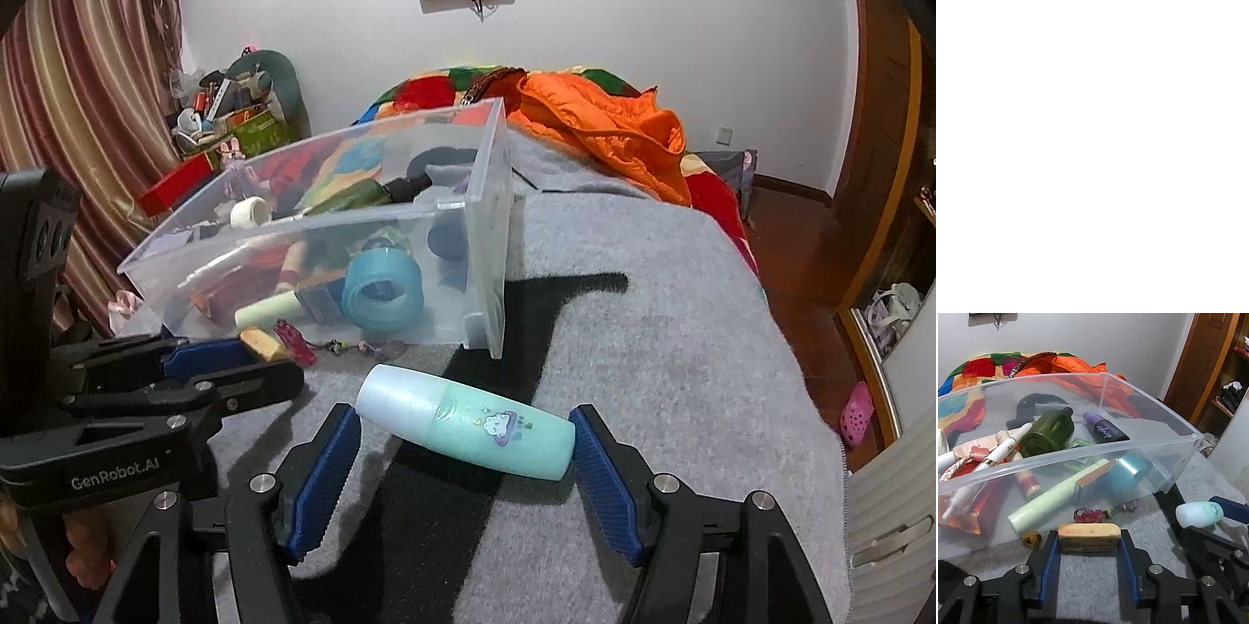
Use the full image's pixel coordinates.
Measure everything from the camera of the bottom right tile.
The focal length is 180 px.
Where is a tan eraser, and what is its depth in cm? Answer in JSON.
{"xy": [1090, 537], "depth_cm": 10.8}
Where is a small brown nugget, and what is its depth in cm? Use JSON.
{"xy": [1032, 538], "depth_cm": 11.5}
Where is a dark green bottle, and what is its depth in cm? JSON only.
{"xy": [1047, 436], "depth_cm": 14.6}
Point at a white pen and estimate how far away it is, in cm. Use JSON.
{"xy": [1002, 450], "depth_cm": 13.1}
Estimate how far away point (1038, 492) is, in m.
0.09
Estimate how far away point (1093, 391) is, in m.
0.21
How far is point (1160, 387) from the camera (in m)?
2.04
